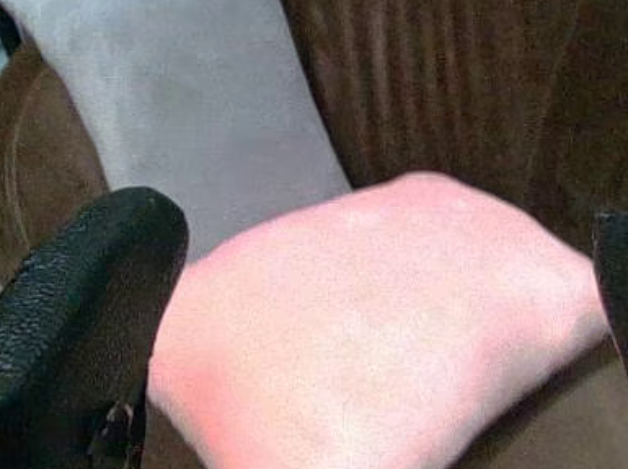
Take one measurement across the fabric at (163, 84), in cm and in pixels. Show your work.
Actual size ≈ 22.7 cm
Edges: (83, 120), (288, 29)
Apparent size = √((288 - 83)² + (120 - 29)²) = 224 px
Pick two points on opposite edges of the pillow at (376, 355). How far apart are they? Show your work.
Actual size ≈ 24.4 cm
Edges: (260, 227), (462, 450)
Apparent size = √((462 - 260)² + (450 - 227)²) = 301 px
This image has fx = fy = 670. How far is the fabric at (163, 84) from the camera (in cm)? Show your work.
Distance from the camera = focal length × actual size / apparent size = 670 × 22.7 / 224 = 67.9 cm
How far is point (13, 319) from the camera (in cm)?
6.5
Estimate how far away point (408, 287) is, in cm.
54.1
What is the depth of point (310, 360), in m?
0.48
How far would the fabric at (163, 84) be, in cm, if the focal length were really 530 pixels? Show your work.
Distance from the camera = focal length × actual size / apparent size = 530 × 22.7 / 224 = 53.7 cm
